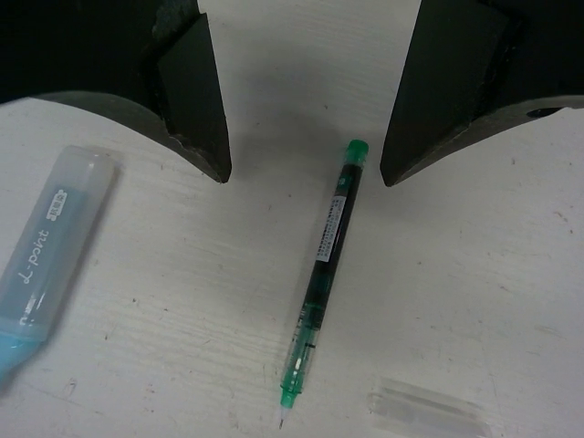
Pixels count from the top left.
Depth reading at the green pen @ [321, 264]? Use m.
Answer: approx. 0.15 m
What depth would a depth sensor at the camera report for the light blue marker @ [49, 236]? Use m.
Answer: approx. 0.14 m
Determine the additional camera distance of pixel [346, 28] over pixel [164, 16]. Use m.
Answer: approx. 0.11 m
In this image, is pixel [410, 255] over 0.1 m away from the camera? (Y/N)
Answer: Y
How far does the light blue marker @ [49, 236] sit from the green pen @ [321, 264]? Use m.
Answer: approx. 0.11 m
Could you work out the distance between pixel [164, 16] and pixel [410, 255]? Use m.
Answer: approx. 0.13 m
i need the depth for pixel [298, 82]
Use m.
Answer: approx. 0.18 m
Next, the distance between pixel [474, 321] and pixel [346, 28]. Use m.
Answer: approx. 0.16 m
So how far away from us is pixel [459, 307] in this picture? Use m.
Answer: approx. 0.15 m
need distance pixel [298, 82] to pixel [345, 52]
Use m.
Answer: approx. 0.03 m
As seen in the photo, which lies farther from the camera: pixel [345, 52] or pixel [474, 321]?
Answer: pixel [345, 52]
